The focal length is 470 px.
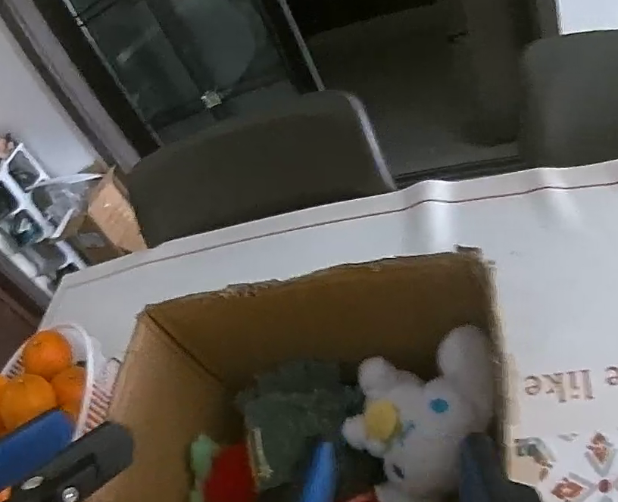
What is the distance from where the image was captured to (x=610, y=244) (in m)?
0.36

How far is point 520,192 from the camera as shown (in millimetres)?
447

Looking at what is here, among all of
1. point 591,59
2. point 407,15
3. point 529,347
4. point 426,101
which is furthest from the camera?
point 407,15

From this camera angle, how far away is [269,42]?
1355mm

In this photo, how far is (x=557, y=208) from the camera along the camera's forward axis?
41.5 cm

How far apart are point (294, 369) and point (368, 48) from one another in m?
2.72

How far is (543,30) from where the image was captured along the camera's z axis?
40.88 inches

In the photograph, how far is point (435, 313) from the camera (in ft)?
0.85

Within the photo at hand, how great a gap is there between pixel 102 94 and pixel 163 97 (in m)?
0.24

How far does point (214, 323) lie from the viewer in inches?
12.17

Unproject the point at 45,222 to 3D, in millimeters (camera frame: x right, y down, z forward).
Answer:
(-1052, -153, 1650)

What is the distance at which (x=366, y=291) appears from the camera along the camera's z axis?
26.0 centimetres

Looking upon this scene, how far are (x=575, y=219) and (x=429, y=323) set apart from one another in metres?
0.24

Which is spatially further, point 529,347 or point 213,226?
point 213,226

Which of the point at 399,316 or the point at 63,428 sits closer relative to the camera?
the point at 63,428

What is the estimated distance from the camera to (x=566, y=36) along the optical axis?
0.44 m

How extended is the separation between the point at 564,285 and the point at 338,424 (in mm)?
226

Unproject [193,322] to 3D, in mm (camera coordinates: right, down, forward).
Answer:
(-81, 47, 314)

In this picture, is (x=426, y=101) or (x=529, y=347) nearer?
(x=529, y=347)

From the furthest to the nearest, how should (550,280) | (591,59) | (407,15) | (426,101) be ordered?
(407,15) → (426,101) → (591,59) → (550,280)

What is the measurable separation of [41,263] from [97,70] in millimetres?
884

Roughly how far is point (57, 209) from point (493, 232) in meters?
1.66

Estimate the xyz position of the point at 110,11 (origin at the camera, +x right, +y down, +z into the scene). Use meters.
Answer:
(-0.686, -0.810, 1.313)
